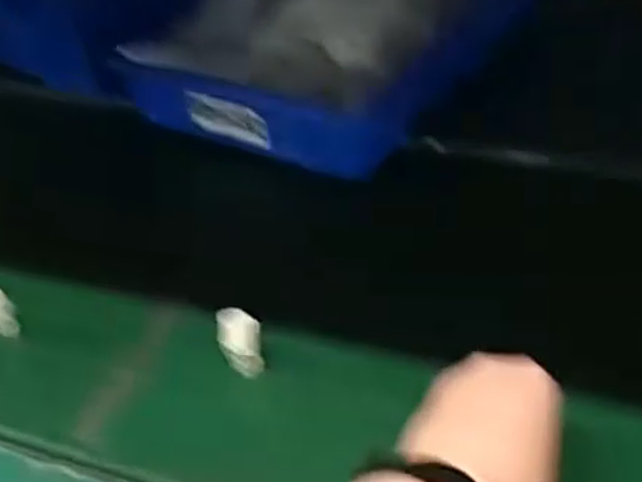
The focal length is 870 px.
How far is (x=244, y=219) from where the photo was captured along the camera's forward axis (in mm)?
835

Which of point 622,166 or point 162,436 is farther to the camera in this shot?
point 622,166

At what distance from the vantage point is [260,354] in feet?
1.96

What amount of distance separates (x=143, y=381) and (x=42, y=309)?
0.17 metres

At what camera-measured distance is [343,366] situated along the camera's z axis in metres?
0.61

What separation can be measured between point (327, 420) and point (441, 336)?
0.913 feet

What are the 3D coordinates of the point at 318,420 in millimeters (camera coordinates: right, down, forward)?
(-1, 123, 601)

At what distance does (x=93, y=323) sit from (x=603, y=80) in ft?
1.72

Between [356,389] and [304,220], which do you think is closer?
[356,389]

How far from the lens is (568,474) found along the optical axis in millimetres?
507

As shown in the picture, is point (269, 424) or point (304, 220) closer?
point (269, 424)

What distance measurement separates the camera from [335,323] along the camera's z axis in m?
0.85

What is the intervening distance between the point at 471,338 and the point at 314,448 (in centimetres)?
29.7

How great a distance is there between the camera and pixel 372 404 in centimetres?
61.0

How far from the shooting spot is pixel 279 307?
2.770 ft

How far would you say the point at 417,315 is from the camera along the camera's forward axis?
2.811 feet

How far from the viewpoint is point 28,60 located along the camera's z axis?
1016mm

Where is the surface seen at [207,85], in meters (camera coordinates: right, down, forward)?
(-0.105, -0.144, 0.807)

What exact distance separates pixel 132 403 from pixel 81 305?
17.9cm

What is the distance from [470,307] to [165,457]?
1.246ft

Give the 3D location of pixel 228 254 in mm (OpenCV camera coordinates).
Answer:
(-88, 13, 833)
